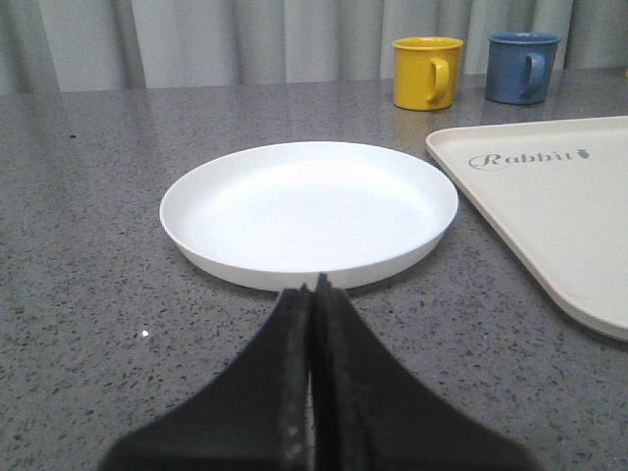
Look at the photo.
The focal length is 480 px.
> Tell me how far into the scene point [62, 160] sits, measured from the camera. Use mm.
437 millimetres
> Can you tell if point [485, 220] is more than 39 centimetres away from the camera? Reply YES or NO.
NO
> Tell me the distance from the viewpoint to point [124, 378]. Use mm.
199 millimetres
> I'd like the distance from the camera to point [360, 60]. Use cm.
70.1 centimetres
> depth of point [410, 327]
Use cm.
22.1 centimetres
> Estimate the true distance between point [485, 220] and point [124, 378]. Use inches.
8.9 inches
